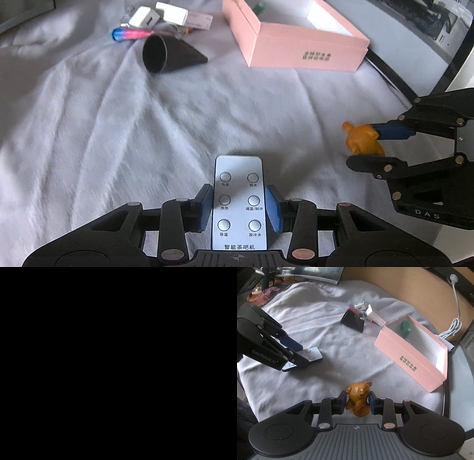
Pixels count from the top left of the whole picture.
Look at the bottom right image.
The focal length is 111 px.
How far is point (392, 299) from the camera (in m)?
0.372
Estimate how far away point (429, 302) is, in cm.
32.0
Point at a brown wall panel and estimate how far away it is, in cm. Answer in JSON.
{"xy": [407, 289], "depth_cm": 34.3}
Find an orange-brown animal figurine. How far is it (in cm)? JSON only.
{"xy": [358, 397], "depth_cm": 13.1}
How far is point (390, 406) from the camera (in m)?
0.082
